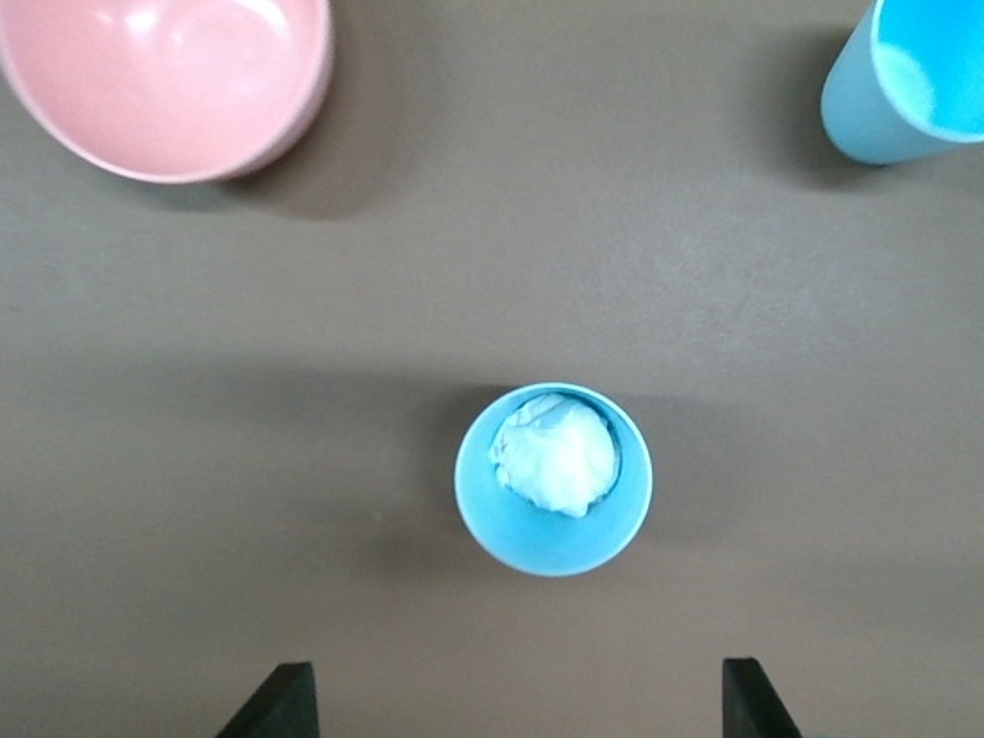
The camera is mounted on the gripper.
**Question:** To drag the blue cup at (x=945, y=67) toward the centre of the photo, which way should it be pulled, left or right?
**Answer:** left

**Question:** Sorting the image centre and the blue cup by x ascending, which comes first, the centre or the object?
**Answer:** the centre

